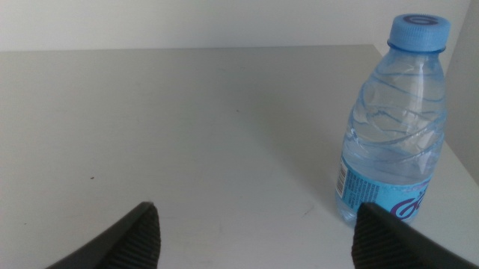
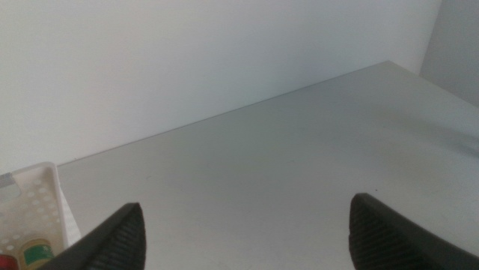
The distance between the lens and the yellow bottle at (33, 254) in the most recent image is 0.482 m.
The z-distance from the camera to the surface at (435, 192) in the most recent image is 0.579 m.
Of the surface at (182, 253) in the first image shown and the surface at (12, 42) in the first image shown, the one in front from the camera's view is the surface at (182, 253) in the first image shown.
